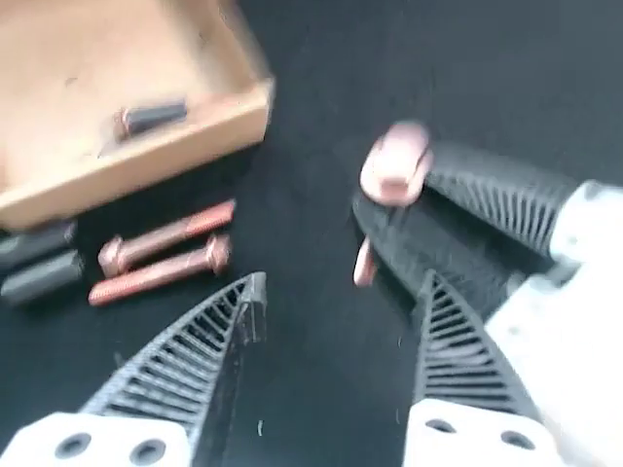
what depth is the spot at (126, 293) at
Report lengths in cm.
22.7 cm.

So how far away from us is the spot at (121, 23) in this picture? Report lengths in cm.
25.7 cm.

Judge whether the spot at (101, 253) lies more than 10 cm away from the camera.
Yes.

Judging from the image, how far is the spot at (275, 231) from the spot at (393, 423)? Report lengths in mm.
121 mm.

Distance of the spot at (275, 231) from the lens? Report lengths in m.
0.248 m.

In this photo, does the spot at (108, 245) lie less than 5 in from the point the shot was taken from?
No.

